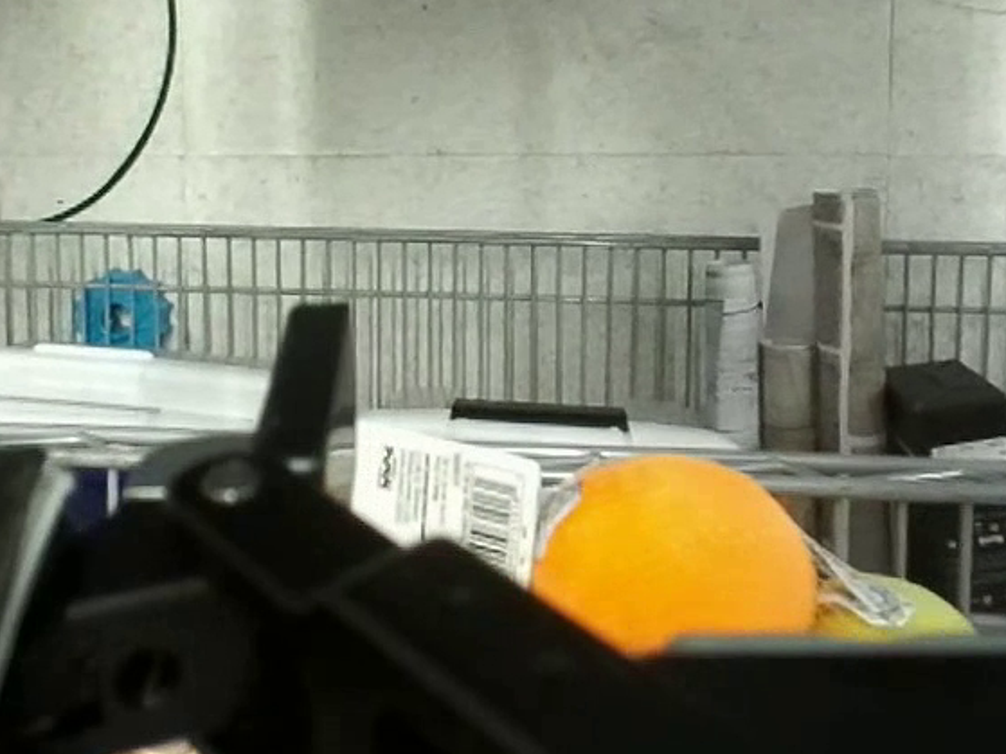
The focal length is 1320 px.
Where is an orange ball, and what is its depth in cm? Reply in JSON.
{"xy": [673, 555], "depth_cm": 36.2}
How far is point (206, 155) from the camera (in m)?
1.19
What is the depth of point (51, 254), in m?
1.17
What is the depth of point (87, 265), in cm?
116.9
